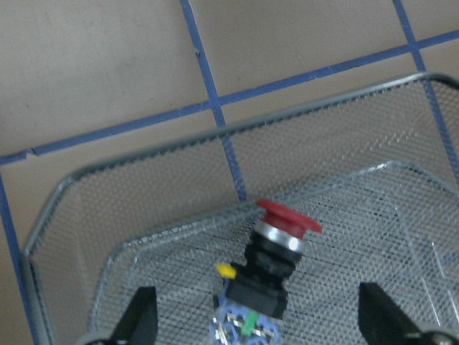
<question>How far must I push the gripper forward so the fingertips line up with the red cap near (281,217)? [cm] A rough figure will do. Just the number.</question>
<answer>13</answer>
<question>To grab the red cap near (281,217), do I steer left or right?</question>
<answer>right</answer>
